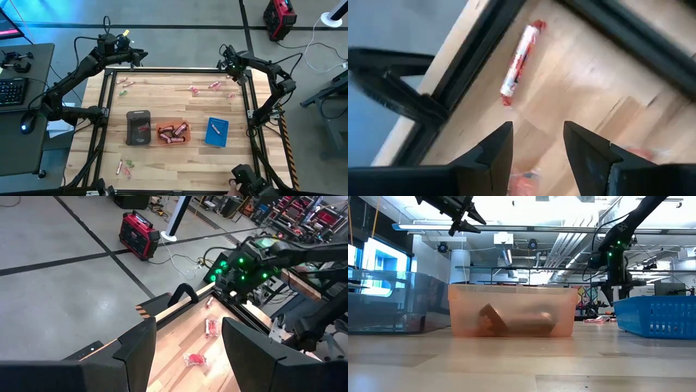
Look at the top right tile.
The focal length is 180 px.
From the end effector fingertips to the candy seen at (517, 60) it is 7.7 cm.
